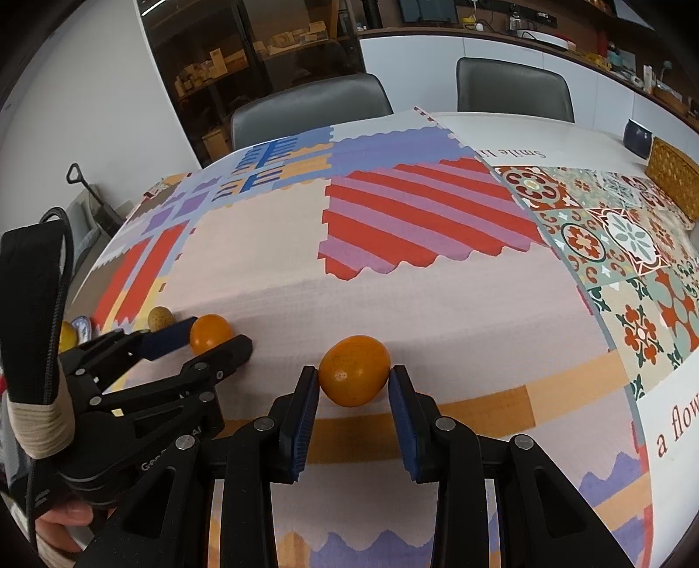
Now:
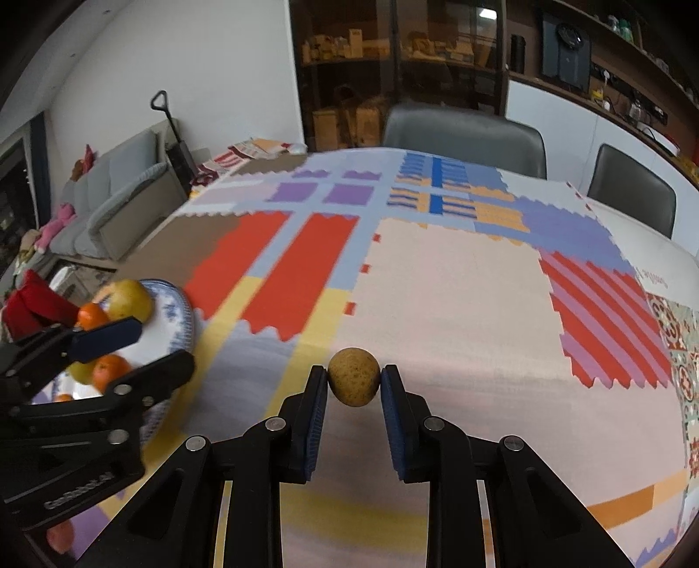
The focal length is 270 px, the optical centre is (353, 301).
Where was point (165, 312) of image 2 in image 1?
[82, 334]
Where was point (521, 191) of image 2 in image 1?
[346, 135]
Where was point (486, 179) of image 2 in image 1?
[312, 140]
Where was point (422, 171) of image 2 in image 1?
[255, 159]
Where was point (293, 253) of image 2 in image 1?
[145, 265]
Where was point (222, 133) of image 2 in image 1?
[137, 183]
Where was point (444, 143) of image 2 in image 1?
[282, 125]
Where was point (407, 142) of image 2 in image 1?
[254, 137]
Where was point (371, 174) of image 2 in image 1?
[214, 179]
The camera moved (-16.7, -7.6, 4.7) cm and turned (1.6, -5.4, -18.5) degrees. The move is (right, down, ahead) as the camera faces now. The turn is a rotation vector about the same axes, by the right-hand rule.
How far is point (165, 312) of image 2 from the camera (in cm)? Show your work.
In image 1: (82, 334)
Lens distortion: too large to triangulate
Depth by eye ≈ 21.1 cm
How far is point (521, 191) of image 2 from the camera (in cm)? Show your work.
In image 1: (346, 135)
Lens distortion: too large to triangulate
Depth by eye ≈ 36.8 cm
